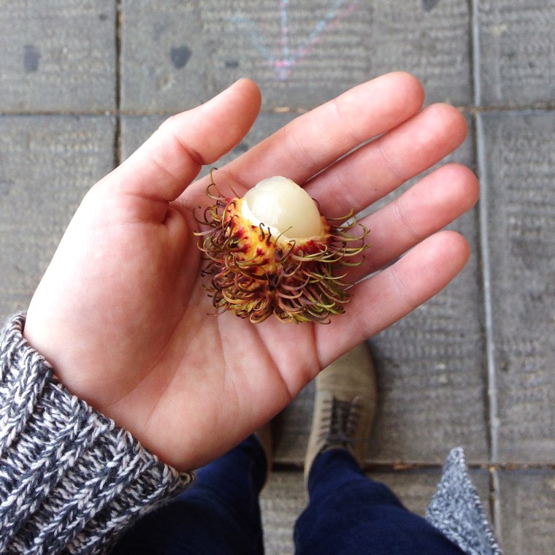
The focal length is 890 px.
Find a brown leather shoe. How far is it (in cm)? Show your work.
Location: (344, 406)
Edges: (306, 482), (364, 342)
Apparent size = sqrt((364 - 306)**2 + (482 - 342)**2) = 152 px
True size ~ 20.0 cm
Distance = focal length * true size / apparent size = 890 * 20.0 / 152 = 117.1 cm
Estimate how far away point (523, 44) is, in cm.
121.6
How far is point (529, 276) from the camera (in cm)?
118.3
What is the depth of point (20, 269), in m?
1.208
